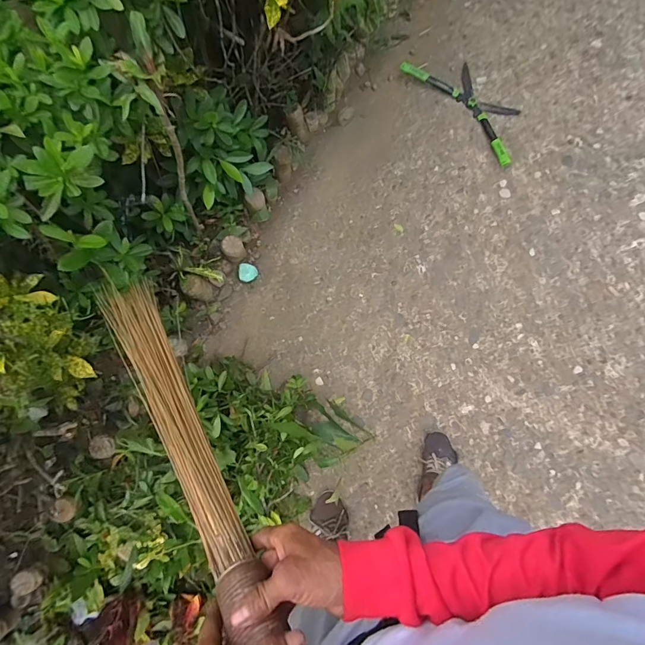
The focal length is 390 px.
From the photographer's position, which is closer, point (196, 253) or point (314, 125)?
point (196, 253)

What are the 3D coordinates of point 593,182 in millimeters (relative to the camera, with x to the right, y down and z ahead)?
(1103, -569, 1570)

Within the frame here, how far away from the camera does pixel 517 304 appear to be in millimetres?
1454

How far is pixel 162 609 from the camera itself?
1.057m

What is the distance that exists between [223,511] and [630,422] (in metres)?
1.526

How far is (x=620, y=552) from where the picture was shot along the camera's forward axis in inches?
12.27

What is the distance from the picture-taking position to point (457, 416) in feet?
4.407

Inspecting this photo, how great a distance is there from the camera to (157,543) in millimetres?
1086

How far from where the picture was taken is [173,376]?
653 mm

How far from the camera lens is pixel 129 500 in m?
1.133

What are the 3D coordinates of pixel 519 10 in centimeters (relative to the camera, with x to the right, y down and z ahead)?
(86.4, -136.7, 169.3)

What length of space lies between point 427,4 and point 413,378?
1.660m

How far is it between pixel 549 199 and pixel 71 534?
6.734ft

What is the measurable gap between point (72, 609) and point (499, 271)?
1.736 meters

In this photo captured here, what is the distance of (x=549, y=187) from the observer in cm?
156.0

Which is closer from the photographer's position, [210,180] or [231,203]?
[210,180]

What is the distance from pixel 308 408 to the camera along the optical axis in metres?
1.326

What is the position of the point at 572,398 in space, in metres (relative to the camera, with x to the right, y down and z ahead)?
(0.895, 0.273, 1.380)

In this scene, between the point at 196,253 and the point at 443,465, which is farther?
the point at 196,253

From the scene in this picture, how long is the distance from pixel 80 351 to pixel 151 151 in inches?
23.86

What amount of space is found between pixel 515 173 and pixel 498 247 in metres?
0.334

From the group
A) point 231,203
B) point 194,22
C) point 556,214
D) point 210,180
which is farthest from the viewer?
point 556,214

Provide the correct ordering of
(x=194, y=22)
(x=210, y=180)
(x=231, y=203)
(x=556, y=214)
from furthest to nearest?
(x=556, y=214) → (x=231, y=203) → (x=210, y=180) → (x=194, y=22)
